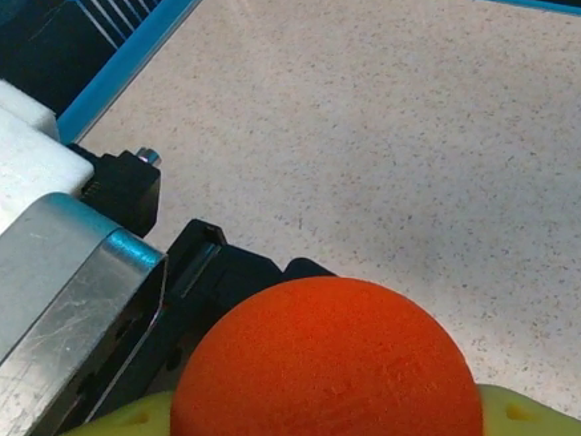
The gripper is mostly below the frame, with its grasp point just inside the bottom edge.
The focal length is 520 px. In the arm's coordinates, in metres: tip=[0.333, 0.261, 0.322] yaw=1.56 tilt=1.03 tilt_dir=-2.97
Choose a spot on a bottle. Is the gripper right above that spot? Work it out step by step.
Bottle: pixel (326, 418)
Where the gripper would land: (328, 423)
Error right in the image ≈ 0.005 m
Error up in the image ≈ -0.002 m
Image right, in the arm's axes = (cos(yaw), sin(yaw)) = (cos(1.56), sin(1.56)) = (0.011, 1.000)
Image up, in the arm's axes = (-sin(yaw), cos(yaw)) = (-1.000, 0.011)
Move = error right × image right + error up × image up = 0.005 × (0.011, 1.000) + (-0.002) × (-1.000, 0.011) = (0.002, 0.005) m
Target = tip + move = (0.333, 0.261) + (0.002, 0.005) = (0.335, 0.266) m
Distance to move = √(0.002² + 0.005²) = 0.005 m
Lined up (within 0.02 m)? 0.005 < 0.02, so yes
